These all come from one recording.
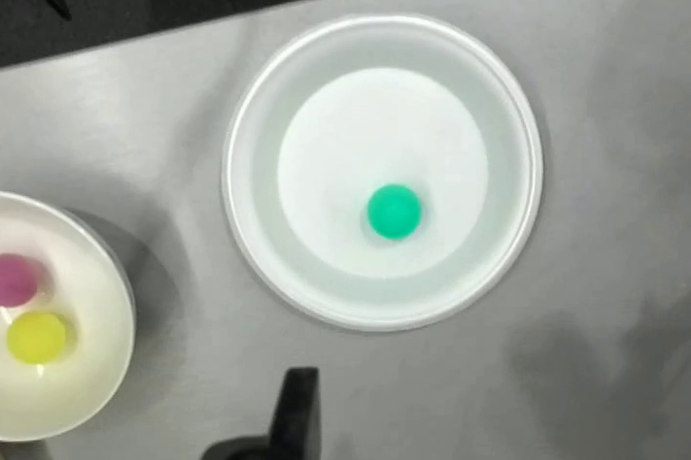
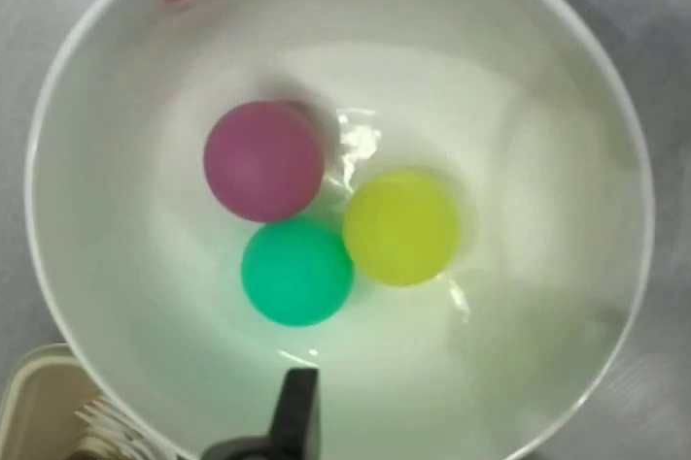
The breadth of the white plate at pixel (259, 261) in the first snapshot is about 225 mm.
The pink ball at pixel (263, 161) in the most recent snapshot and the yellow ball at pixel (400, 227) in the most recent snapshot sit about 50 mm from each other.
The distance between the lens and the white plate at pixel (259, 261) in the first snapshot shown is 518 mm.
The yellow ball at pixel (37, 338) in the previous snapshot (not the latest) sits 517 mm from the camera.
